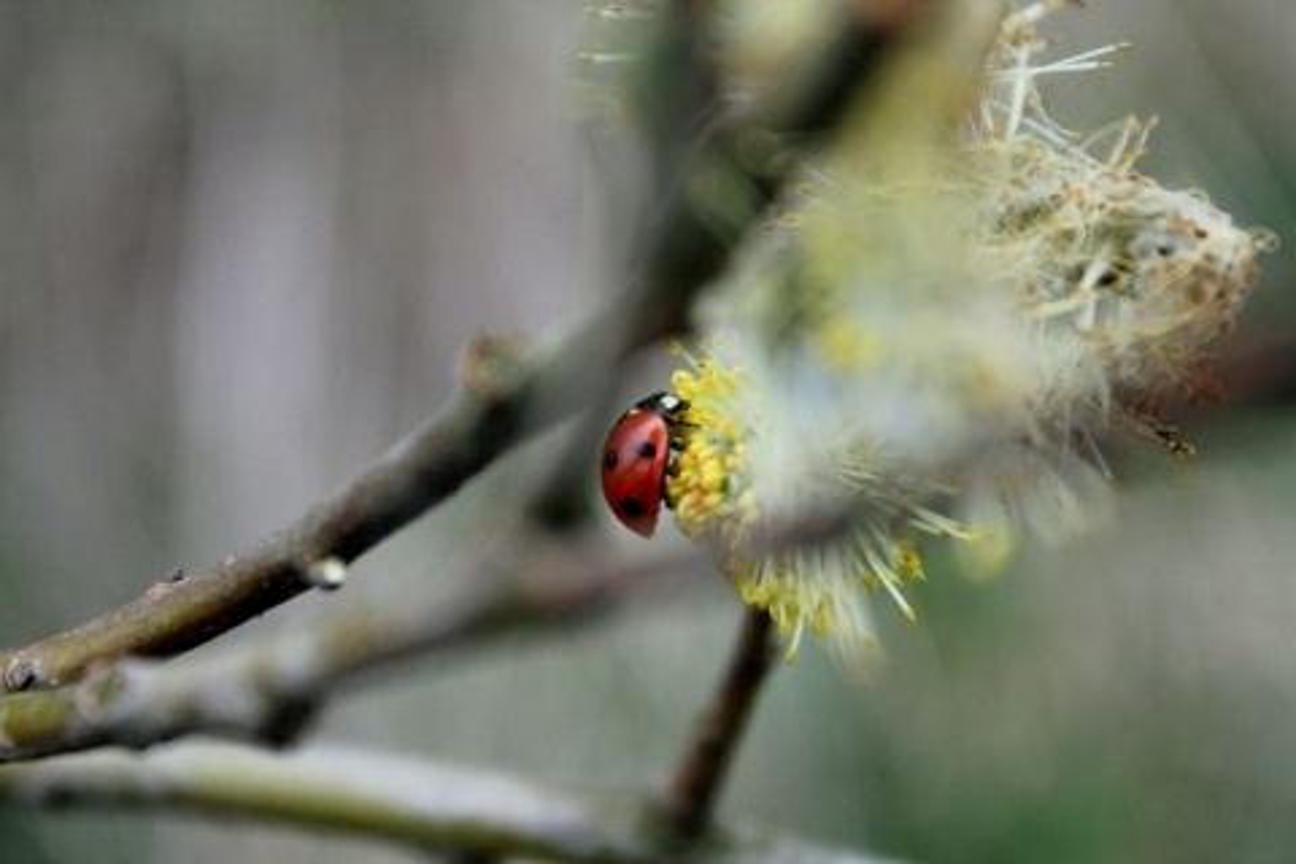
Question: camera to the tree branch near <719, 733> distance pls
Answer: 16.8 cm from the camera.

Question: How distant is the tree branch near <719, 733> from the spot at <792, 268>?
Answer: It comes to 4.0 cm.

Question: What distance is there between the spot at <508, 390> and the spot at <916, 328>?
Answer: 2.1 cm

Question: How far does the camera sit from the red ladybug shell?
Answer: I'd estimate 13.2 cm.

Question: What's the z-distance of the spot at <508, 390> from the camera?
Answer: Around 12.6 cm.

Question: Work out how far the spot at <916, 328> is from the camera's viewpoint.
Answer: I'd estimate 13.5 cm.

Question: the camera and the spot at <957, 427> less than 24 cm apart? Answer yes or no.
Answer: yes

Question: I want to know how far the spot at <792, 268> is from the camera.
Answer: Approximately 13.7 cm.

